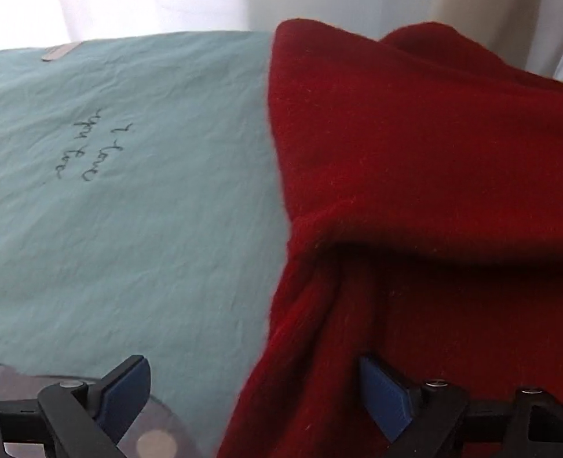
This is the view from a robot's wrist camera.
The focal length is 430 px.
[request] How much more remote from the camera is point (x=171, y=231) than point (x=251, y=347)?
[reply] It's 1.7 inches farther away.
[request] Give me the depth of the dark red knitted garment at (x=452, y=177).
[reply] The camera is 7.6 inches from the dark red knitted garment at (x=452, y=177).
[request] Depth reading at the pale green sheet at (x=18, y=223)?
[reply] Approximately 8.9 inches.
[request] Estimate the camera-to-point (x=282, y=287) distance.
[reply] Close to 6.7 inches.
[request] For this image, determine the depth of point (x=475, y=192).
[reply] Around 7.3 inches.
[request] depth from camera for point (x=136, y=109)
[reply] Close to 11.8 inches.
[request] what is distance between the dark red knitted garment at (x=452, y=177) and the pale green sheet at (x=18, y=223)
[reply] They're about 9.4 inches apart.
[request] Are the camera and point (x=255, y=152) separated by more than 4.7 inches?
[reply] Yes.
